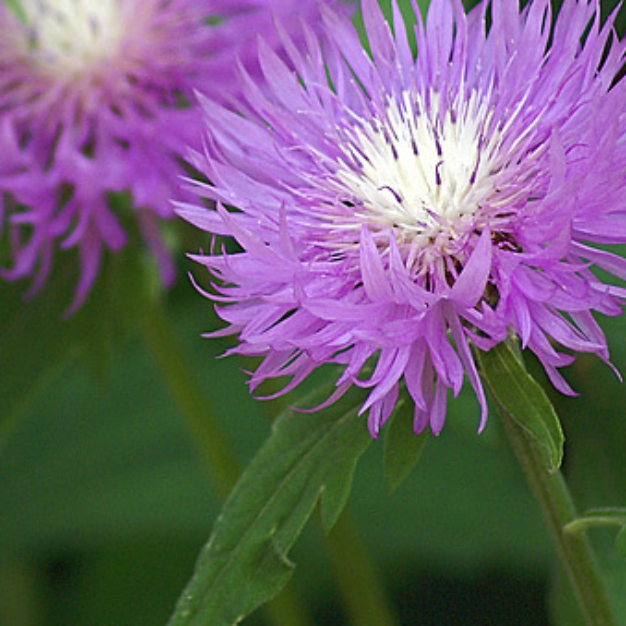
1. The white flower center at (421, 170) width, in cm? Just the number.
1.6
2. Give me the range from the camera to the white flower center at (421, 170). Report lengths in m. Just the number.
0.260
